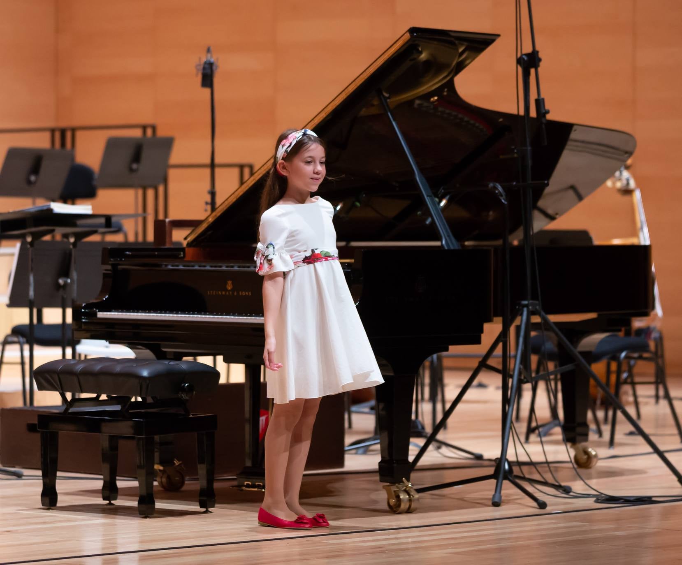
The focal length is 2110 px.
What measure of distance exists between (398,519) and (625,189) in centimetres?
877

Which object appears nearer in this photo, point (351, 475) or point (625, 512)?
point (625, 512)

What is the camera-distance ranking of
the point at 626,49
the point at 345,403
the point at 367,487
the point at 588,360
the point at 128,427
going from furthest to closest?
1. the point at 626,49
2. the point at 345,403
3. the point at 588,360
4. the point at 367,487
5. the point at 128,427

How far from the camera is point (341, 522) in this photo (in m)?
6.80

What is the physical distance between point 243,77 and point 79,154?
2359 millimetres

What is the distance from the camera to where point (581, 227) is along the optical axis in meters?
19.9

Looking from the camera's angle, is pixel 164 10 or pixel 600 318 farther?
pixel 164 10

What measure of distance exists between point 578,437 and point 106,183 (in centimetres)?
745

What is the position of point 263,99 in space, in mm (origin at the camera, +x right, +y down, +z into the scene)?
(-794, -1876, 21625)

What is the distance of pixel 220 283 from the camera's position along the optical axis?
7.70 meters

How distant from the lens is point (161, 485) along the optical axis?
820 cm

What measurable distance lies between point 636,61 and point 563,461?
1018 cm

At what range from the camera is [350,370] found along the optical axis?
20.9 feet

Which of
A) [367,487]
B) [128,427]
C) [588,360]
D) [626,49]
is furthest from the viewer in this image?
[626,49]

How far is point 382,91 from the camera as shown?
25.0ft

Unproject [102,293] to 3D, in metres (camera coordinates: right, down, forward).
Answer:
(-0.92, 0.04, 8.16)

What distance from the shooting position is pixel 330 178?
24.4 ft

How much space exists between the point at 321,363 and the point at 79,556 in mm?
1064

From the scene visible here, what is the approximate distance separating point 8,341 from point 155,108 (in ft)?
32.1

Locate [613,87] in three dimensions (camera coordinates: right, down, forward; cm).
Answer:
(254, -182, 1967)

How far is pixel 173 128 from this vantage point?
22.2 m

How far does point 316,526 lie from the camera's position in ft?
21.6

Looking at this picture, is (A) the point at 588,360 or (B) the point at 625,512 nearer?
(B) the point at 625,512
